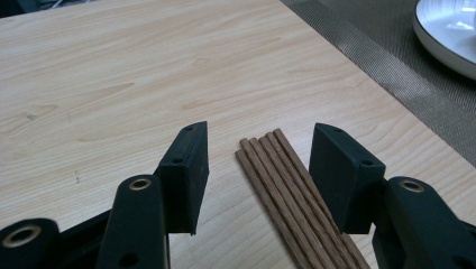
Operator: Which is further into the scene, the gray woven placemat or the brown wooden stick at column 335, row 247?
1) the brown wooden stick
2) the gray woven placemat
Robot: 2
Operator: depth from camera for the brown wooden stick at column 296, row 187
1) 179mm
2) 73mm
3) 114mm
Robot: 1
